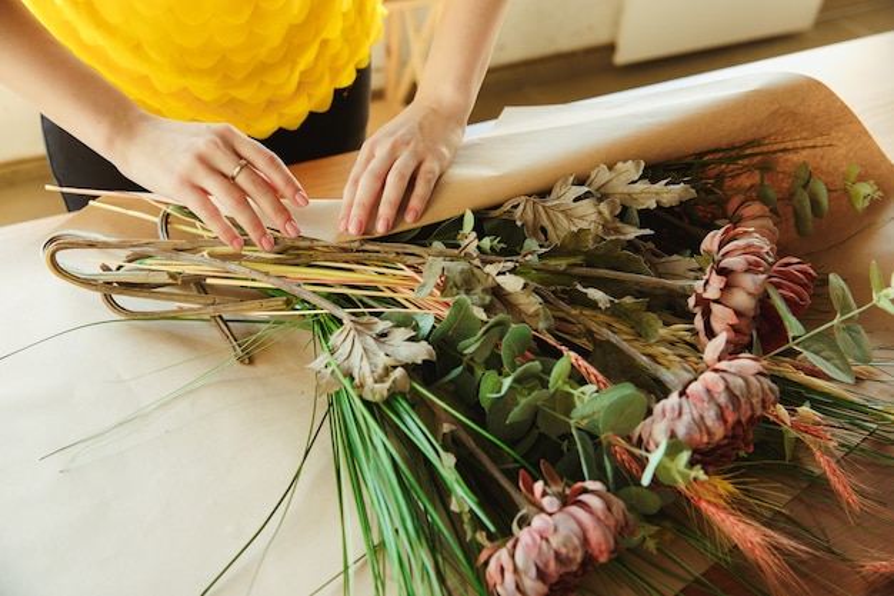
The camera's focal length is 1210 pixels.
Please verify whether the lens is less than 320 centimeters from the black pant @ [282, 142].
Yes.
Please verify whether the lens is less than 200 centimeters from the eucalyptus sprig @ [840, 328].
Yes.
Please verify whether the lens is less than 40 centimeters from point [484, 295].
No.
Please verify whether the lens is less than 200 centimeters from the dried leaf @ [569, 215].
Yes.
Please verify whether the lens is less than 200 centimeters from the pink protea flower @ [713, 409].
Yes.
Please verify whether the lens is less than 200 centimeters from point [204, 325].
Yes.
